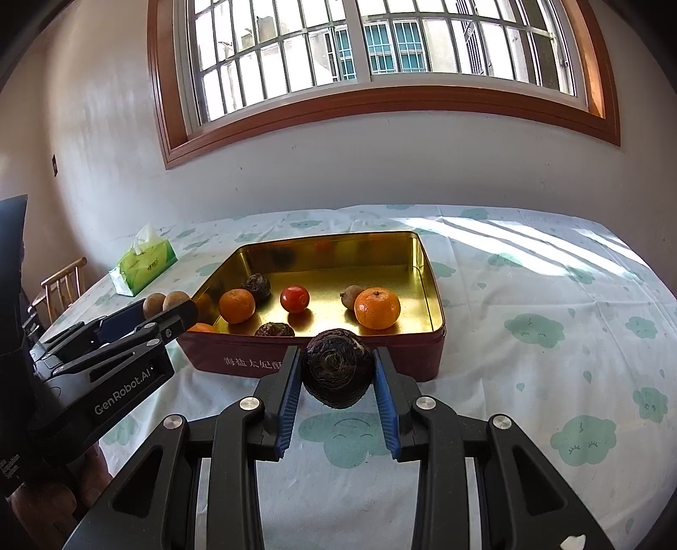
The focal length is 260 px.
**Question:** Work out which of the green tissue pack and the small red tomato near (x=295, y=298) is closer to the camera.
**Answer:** small red tomato

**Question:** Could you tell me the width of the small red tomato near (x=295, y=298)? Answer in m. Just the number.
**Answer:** 0.031

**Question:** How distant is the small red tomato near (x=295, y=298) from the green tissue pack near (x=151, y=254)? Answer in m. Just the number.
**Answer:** 0.359

